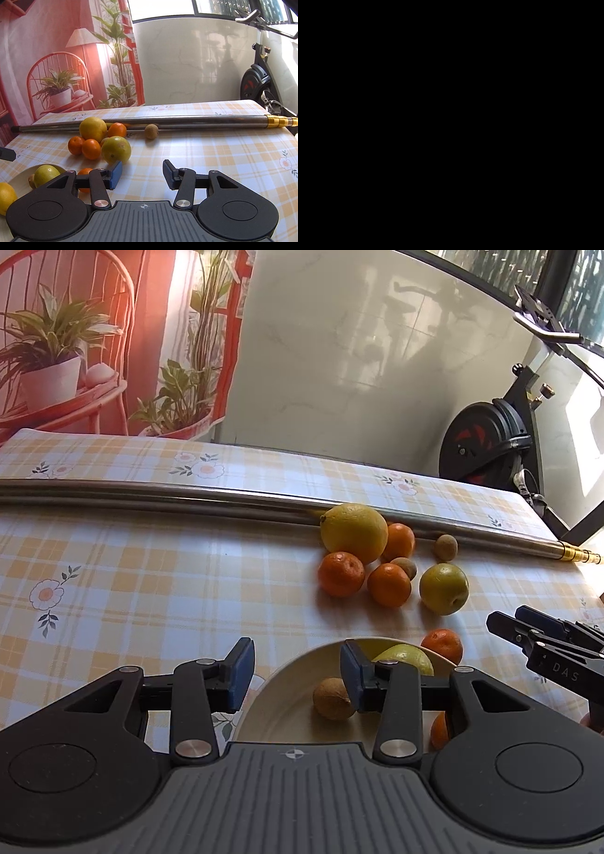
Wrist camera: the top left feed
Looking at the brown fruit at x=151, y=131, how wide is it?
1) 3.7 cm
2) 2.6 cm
2

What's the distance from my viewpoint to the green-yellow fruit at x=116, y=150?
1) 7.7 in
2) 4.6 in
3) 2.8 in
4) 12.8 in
1

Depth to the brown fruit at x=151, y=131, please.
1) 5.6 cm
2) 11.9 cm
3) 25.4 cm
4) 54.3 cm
3

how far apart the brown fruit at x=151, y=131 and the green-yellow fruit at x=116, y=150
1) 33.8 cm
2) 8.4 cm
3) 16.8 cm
2

